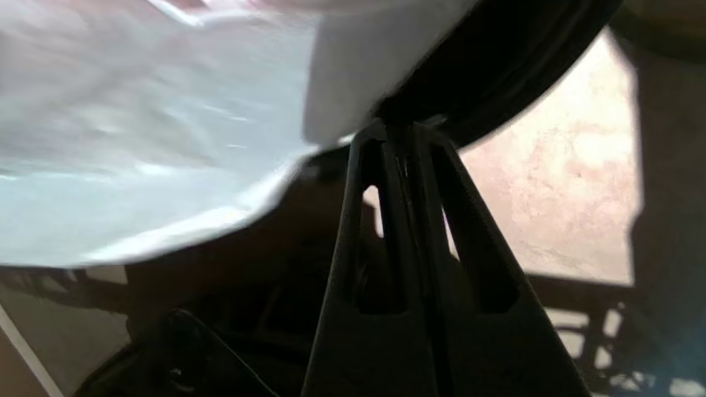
Q1. Is the distance from the camera to the surface at (x=575, y=340) greater than the distance to the surface at (x=598, y=66)?
A1. yep

Q2. Where along the depth axis is the surface at (x=12, y=376), counting from the camera (cm)? Digits only.
A2. 96.1

Q3. How much distance separates the camera from the surface at (x=280, y=383) (cm)? Digits only.
A3. 45.1

Q4. Is the surface at (x=658, y=167) nearer the camera than the surface at (x=2, y=333), or is it the reverse?
A4. surface at (x=658, y=167)

Q5. Taking 50 centimeters as the threshold, is the surface at (x=680, y=359) beyond it from the camera?
A5. yep

Q6. Tell me how far it is between the surface at (x=598, y=66) and the surface at (x=575, y=340). (Unit: cm) Digits only.
A6. 33.0

Q7. Determine the distance from the surface at (x=2, y=333) to the surface at (x=658, y=167). (Unit: cm) Digits only.
A7. 99.3

